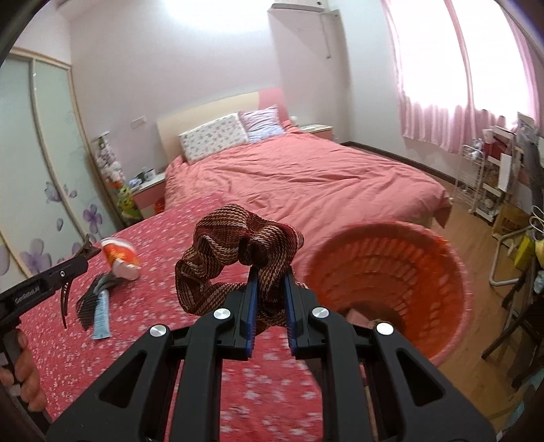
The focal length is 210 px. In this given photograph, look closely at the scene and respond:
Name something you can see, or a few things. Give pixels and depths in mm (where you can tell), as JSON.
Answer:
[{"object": "orange waste basket", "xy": [425, 272], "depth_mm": 290}, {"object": "brown striped scrunchie", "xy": [235, 258]}, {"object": "clip", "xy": [65, 299]}]

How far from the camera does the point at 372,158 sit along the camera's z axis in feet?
4.03

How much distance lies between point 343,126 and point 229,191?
96.16 inches

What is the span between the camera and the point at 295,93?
2290 millimetres

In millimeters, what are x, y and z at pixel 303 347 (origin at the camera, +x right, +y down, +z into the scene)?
(11, 43, 62)

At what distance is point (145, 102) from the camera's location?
1.65 meters

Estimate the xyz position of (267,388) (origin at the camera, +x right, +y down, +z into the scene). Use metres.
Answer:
(-0.005, 0.161, 0.157)

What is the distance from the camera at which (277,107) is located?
7.200 ft

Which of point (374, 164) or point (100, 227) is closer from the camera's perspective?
point (374, 164)

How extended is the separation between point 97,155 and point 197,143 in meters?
1.12

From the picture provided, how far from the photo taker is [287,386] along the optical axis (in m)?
0.16

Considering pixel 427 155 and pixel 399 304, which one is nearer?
pixel 399 304

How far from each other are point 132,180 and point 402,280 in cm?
234.0

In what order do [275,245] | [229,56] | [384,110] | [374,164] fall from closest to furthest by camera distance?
[275,245], [374,164], [229,56], [384,110]

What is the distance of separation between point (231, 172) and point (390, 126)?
2116 mm

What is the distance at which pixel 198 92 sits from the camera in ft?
6.10

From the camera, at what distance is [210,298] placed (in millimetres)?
109

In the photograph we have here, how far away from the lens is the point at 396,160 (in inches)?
90.83
